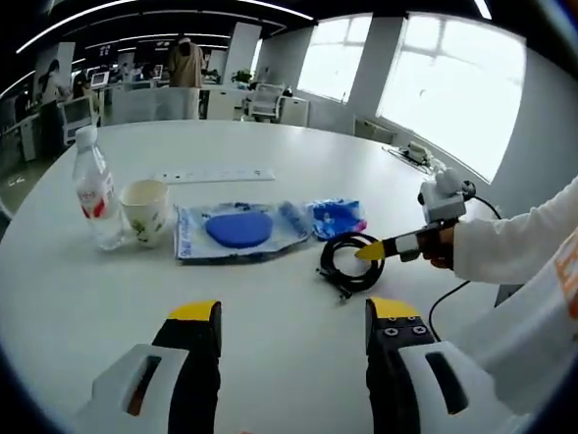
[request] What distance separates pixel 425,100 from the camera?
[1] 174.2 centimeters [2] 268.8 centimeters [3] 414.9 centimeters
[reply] 1
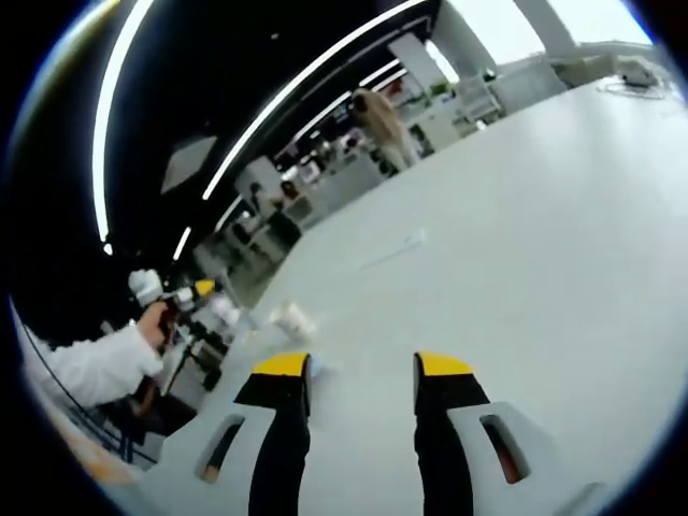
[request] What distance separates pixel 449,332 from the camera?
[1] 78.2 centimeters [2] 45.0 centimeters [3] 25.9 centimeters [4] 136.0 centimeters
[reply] 3
